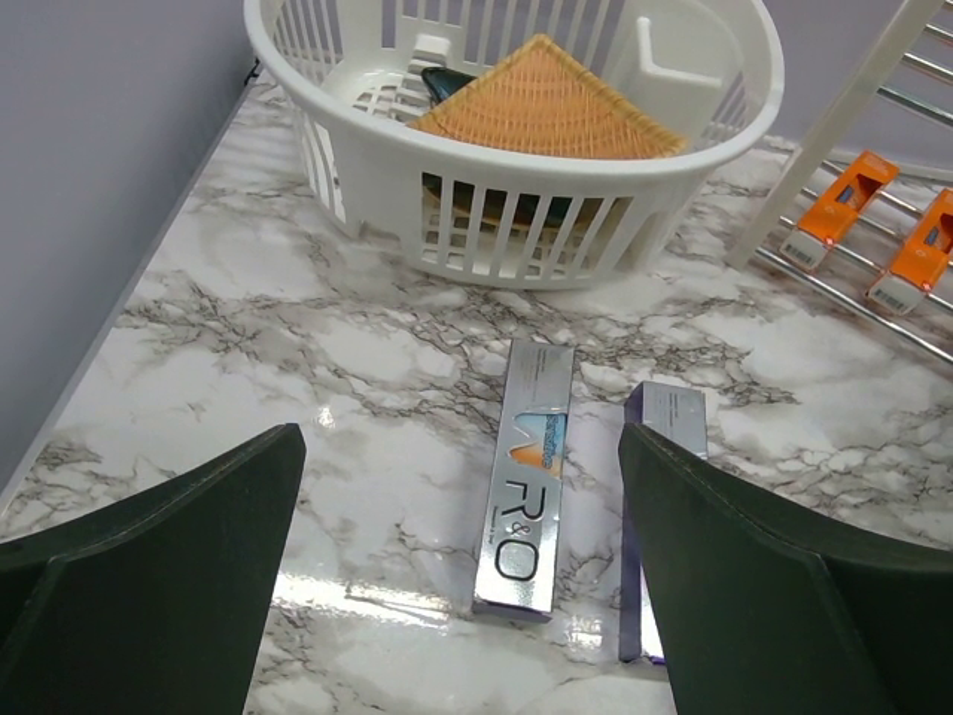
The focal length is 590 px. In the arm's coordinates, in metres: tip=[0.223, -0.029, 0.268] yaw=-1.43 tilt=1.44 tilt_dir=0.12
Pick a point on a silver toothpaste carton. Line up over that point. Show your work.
Silver toothpaste carton: at (514, 587)
Going straight down, the gripper lands at: (420, 611)
Offset right in the picture: about 0.053 m
Offset up in the picture: about 0.008 m
Picture right, in the arm's axes = (cos(yaw), sin(yaw)) = (cos(-1.43), sin(-1.43)) = (0.140, -0.990)
Picture up, in the arm's axes = (-sin(yaw), cos(yaw)) = (0.990, 0.140)
Move = offset right * picture right + offset up * picture up = 0.053 * (0.140, -0.990) + 0.008 * (0.990, 0.140) = (0.015, -0.051) m
New position = tip + move = (0.223, -0.029) + (0.015, -0.051) = (0.238, -0.080) m
Distance to move = sqrt(0.015^2 + (-0.051)^2) = 0.053 m
Lined up already (within 0.02 m)? 0.053 >= 0.02, so no
